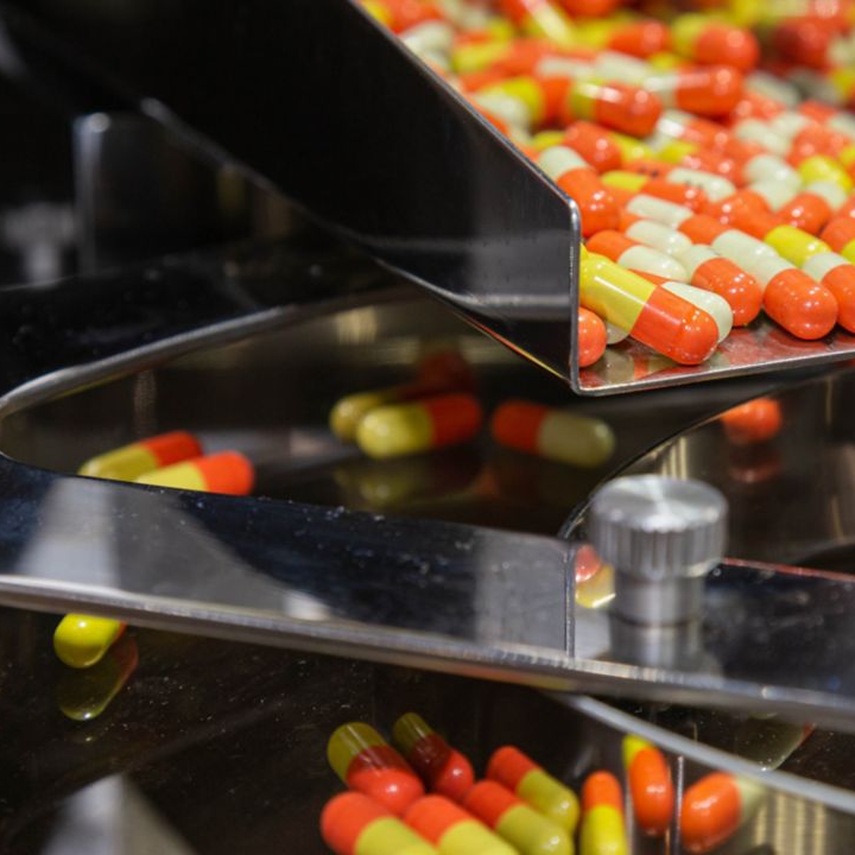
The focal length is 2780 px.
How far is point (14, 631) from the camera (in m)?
0.456
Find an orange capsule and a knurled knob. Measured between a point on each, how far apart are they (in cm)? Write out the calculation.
Orange capsule: at (648, 785), depth ≈ 36.6 cm
Knurled knob: at (658, 526), depth ≈ 36.1 cm
Difference in the image plane ≈ 3.4 cm
Depth difference = 36.6 - 36.1 = 0.5 cm
Distance = sqrt(difference in the image plane^2 + depth difference^2) = sqrt(3.4^2 + 0.5^2) = 3.4 cm
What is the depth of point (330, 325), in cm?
53.0
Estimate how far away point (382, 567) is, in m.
0.394
